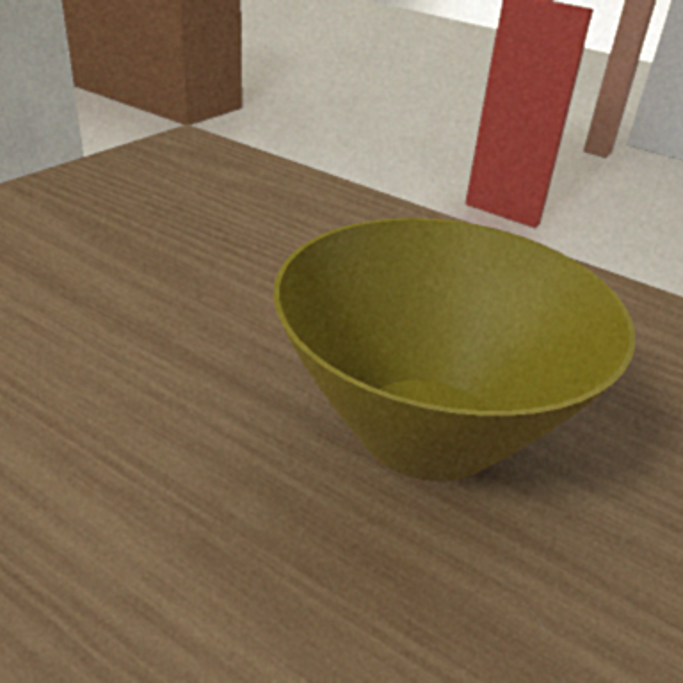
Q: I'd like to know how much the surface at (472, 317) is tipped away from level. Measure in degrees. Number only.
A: 60
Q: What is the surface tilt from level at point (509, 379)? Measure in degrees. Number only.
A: 59
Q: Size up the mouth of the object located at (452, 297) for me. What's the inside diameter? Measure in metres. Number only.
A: 0.132
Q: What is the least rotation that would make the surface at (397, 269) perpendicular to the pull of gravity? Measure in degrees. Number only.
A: 62
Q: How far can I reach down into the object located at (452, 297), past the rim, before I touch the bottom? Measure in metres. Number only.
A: 0.065
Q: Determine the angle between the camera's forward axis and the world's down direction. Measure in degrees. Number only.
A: 55
